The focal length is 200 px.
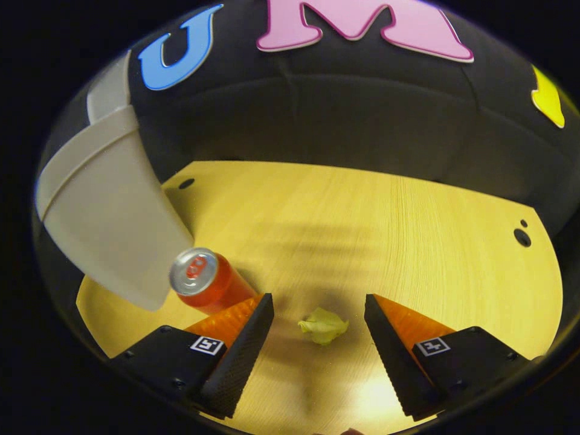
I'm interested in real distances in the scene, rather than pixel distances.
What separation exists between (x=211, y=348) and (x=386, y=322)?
3.89 inches

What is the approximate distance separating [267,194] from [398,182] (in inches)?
10.78

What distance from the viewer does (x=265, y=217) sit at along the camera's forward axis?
0.327m

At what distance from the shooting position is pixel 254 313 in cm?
11.2

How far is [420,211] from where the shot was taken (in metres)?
0.279

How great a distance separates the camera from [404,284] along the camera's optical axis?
18.8 centimetres

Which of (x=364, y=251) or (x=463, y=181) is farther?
(x=463, y=181)

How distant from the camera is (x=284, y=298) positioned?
20.7 centimetres

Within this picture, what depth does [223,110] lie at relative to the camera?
15.17 inches

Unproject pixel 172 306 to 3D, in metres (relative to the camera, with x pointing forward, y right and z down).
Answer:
(0.211, -0.176, 0.141)

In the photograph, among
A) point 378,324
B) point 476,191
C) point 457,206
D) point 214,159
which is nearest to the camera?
point 378,324

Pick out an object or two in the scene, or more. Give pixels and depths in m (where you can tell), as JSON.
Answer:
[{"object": "crumpled paper", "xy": [322, 326]}, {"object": "table", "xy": [408, 229], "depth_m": 0.254}, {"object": "pop can", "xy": [209, 283]}]

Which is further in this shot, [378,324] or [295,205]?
[295,205]

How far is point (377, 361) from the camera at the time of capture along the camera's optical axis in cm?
12.5

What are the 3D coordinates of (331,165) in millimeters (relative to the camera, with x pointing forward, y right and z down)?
(457, 102, -147)

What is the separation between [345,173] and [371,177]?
6.0cm

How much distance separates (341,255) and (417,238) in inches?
4.81

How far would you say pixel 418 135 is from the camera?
0.934 feet
